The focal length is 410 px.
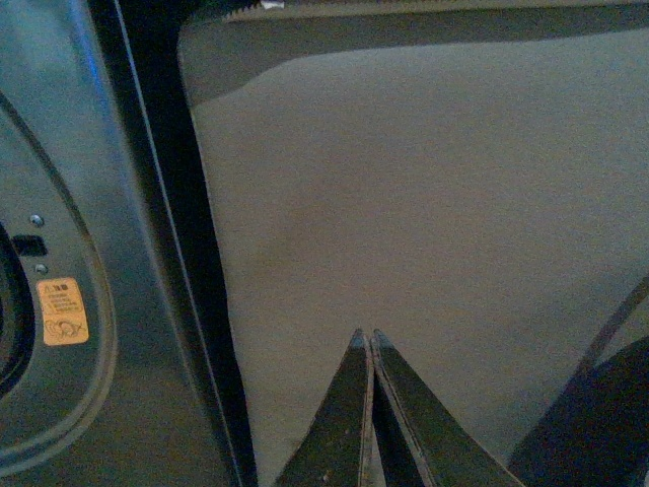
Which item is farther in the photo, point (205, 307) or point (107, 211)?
point (205, 307)

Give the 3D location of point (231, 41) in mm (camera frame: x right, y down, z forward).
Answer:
(-49, -109, 210)

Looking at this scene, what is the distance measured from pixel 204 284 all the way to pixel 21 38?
17.5 cm

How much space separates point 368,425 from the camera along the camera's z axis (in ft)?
0.225

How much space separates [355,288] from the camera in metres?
0.278

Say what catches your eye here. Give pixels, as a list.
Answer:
- clothes (598, 426)

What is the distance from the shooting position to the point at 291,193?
0.247 metres

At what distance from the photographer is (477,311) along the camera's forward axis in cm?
28.5

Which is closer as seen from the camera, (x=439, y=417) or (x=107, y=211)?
(x=439, y=417)

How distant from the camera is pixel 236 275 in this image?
0.281 metres

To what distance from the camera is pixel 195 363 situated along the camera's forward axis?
30.4 cm

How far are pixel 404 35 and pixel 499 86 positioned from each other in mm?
59

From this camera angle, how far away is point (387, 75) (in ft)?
0.704

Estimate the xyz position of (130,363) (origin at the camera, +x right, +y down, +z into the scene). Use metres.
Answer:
(-0.144, 0.086, 0.298)

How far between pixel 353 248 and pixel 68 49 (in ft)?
0.612

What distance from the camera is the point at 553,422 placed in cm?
33.3

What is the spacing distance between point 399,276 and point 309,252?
0.205 feet
